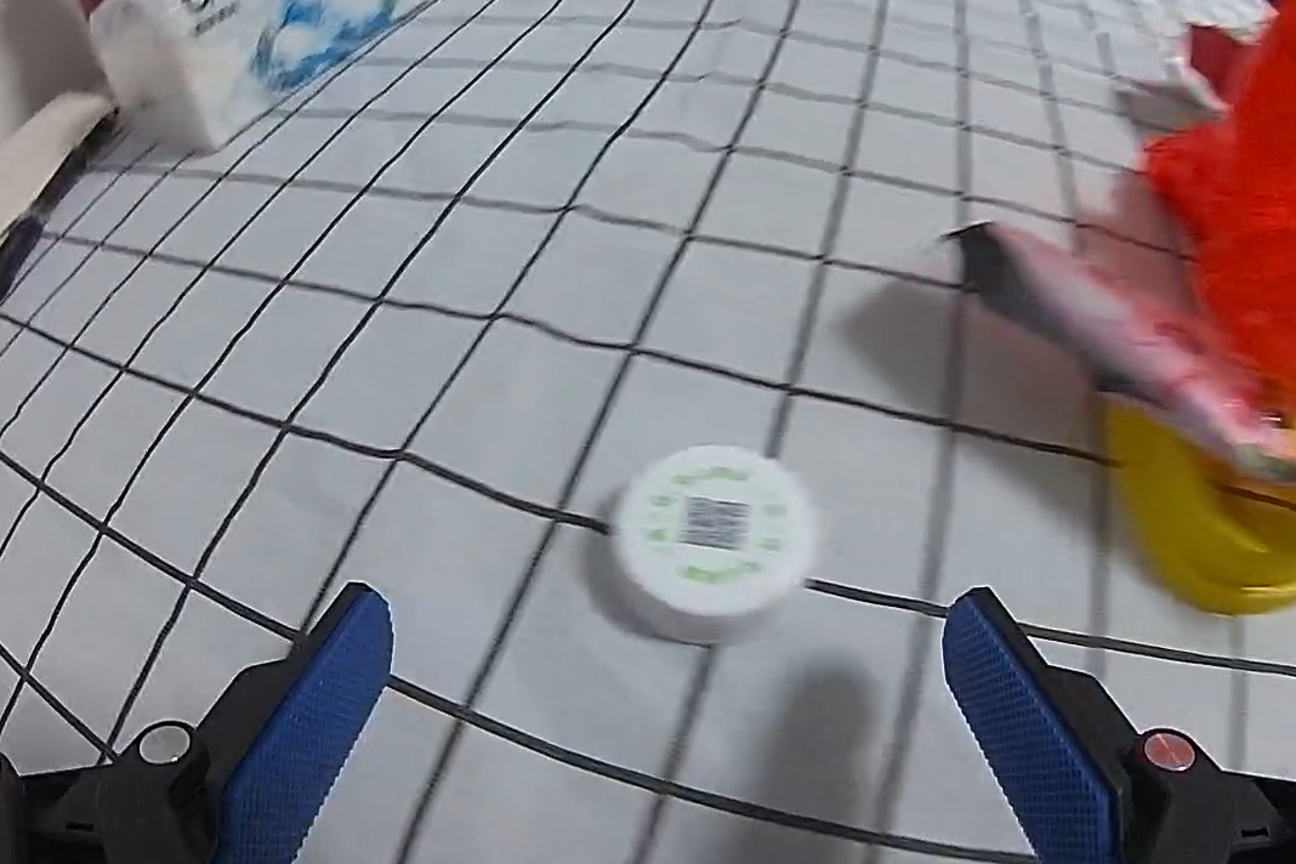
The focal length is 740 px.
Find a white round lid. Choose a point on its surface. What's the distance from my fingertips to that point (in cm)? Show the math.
Where the fingertips would meet: pixel (667, 583), depth ≈ 13.1 cm
White round lid: pixel (712, 528), depth ≈ 13.9 cm
Ahead = object depth - fingertip depth = 13.9 - 13.1 = 0.8 cm
Right of the fingertips ≈ 0.8 cm
Down from the fingertips ≈ -0.9 cm
Distance = √(ahead² + right² + down²) = √(0.8² + 0.8² + (-0.9)²) = 1.4 cm
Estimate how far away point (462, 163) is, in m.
0.240
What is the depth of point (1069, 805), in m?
0.066
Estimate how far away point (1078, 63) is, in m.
0.290
